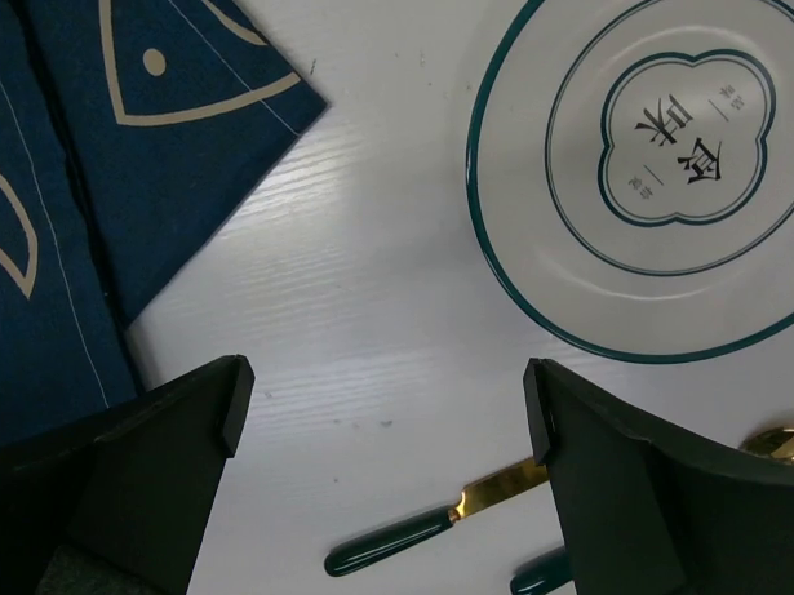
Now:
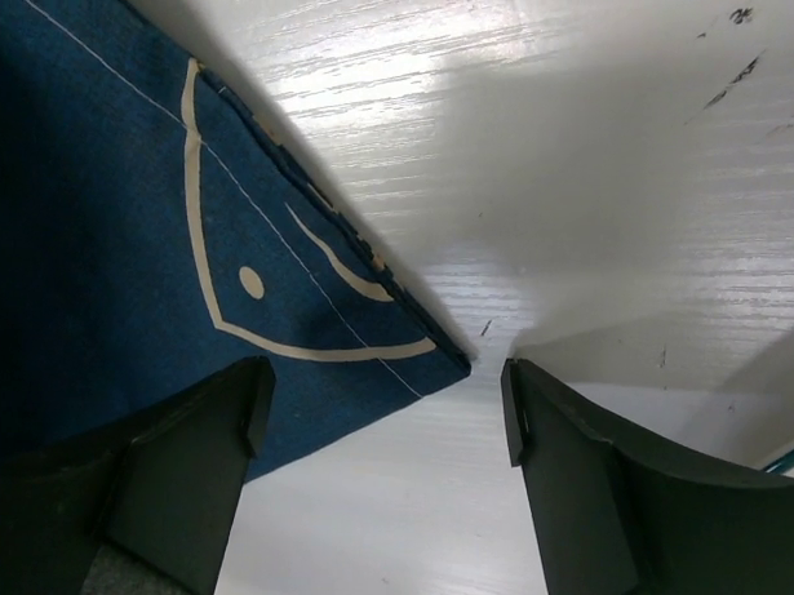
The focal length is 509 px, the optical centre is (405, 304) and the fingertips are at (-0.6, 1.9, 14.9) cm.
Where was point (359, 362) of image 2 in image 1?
[245, 107]
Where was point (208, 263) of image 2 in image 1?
[115, 57]
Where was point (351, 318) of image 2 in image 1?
[237, 65]
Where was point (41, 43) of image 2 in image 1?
out of view
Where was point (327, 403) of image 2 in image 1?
[220, 157]
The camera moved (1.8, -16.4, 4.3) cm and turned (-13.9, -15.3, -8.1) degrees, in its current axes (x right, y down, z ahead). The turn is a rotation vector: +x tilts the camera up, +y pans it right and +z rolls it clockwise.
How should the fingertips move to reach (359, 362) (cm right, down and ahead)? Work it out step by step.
Match in image 1: (245, 107)
Lens distortion: small
Without the rotation = (245, 107) rotated by (13.9, 15.3, 8.1) degrees = (415, -54)
Disparity in y = -54 - 362 = -416 px
Pixels from centre = -54 - 304 = -358 px
Depth = (focal length * move down - pixels from centre * move ahead) / disparity = (509 * (-16.4) - (-358) * 4.3) / (-416) = (-8347.6 - (-1539.4)) / (-416) = -6808.2 / (-416) = 16.4 cm
Right of the camera = (x - centre x) * depth / focal length = (359 - 405) * 16.4 / 509 = -1.5 cm
Down from the camera = (y - centre y) * depth / focal length = (362 - 304) * 16.4 / 509 = 1.9 cm
From the fingertips = (right, down, depth) - fingertips = (-1.5, 1.9, 16.4) - (-0.6, 1.9, 14.9) = (-0.9, 0.0, 1.5) cm
Would the fingertips close on that exact spot? maybe
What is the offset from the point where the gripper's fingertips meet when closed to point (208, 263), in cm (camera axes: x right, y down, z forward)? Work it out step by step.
Match in image 1: (115, 57)
Lens distortion: small
Without the rotation = (115, 57) rotated by (13.9, 15.3, 8.1) degrees = (290, -114)
Disparity in y = -114 - 263 = -377 px
Pixels from centre = -114 - 304 = -418 px
Depth = (focal length * move down - pixels from centre * move ahead) / disparity = (509 * (-16.4) - (-418) * 4.3) / (-377) = (-8347.6 - (-1797.4)) / (-377) = -6550.2 / (-377) = 17.4 cm
Right of the camera = (x - centre x) * depth / focal length = (208 - 405) * 17.4 / 509 = -6.7 cm
Down from the camera = (y - centre y) * depth / focal length = (263 - 304) * 17.4 / 509 = -1.4 cm
From the fingertips = (right, down, depth) - fingertips = (-6.7, -1.4, 17.4) - (-0.6, 1.9, 14.9) = (-6.1, -3.3, 2.5) cm
Would the fingertips close on that exact spot? no
